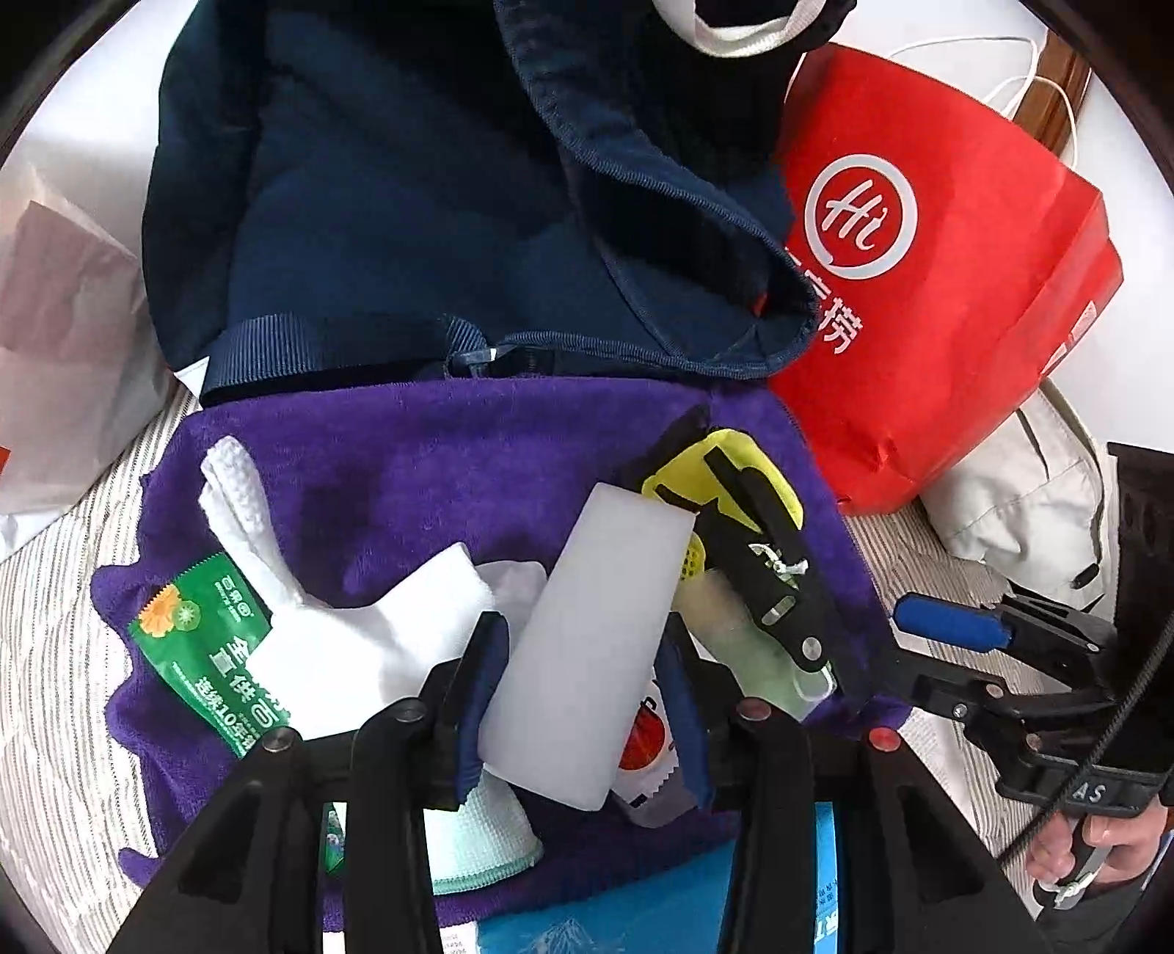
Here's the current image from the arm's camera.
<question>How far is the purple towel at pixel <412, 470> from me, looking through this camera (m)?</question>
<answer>roughly 0.199 meters</answer>
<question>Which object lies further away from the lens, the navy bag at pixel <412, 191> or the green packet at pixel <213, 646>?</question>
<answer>the navy bag</answer>
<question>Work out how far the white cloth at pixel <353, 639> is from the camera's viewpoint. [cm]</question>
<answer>roughly 11.0 centimeters</answer>
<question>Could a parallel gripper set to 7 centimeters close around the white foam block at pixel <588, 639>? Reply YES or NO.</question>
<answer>YES</answer>
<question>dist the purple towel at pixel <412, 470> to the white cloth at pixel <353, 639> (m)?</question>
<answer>roughly 0.104 meters</answer>
